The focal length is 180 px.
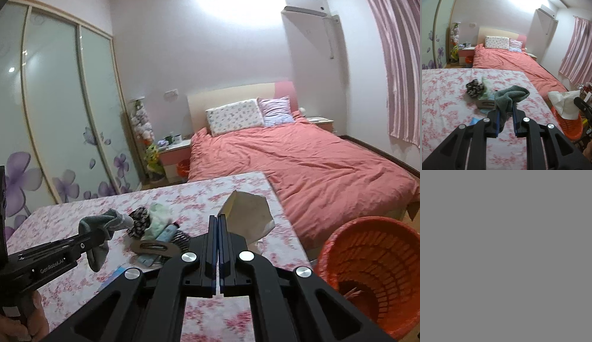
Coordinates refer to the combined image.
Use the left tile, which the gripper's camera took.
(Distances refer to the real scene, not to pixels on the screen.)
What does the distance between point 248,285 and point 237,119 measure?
2.157m

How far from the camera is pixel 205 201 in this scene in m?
0.467

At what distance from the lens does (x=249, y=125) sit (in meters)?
2.088

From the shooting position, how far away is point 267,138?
1739 millimetres

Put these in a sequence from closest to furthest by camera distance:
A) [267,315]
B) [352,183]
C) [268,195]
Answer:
[267,315], [268,195], [352,183]

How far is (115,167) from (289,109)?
2.230m

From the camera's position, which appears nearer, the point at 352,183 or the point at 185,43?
the point at 352,183

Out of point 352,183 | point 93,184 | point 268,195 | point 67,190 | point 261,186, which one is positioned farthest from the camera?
point 93,184

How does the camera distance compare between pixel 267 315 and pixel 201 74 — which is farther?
pixel 201 74

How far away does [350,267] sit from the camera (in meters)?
0.307

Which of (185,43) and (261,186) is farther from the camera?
(185,43)

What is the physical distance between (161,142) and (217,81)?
1.054 metres

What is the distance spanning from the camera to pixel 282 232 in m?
0.314

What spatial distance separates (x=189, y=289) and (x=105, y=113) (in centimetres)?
213.0

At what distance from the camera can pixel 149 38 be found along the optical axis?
6.185ft

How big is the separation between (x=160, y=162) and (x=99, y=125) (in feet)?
3.177

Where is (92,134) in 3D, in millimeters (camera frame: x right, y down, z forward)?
(-1141, -358, 1479)

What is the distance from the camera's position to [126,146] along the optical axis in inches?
84.05

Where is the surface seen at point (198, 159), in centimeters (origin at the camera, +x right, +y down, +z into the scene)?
(-9.7, -9.7, 154.9)

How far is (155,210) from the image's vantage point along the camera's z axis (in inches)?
15.79

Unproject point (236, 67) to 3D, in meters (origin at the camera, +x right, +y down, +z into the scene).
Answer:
(0.332, -1.360, 2.107)

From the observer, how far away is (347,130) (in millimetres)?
2439

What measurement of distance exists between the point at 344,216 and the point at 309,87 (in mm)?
2340
